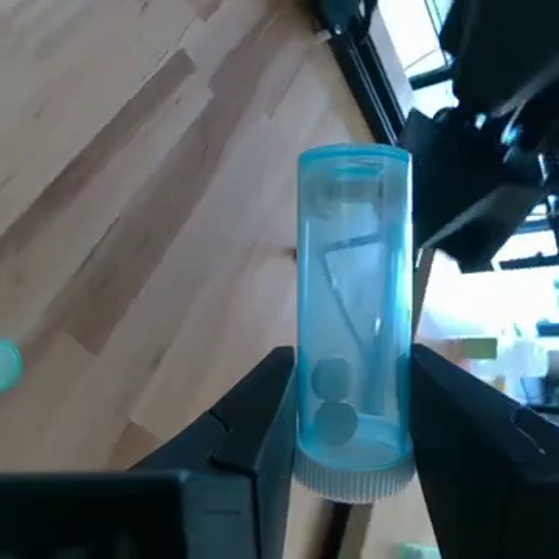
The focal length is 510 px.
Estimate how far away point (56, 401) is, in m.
0.289
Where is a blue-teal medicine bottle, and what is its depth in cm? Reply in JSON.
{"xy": [351, 295], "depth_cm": 9.5}
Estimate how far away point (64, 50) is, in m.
0.310
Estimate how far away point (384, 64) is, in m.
0.676
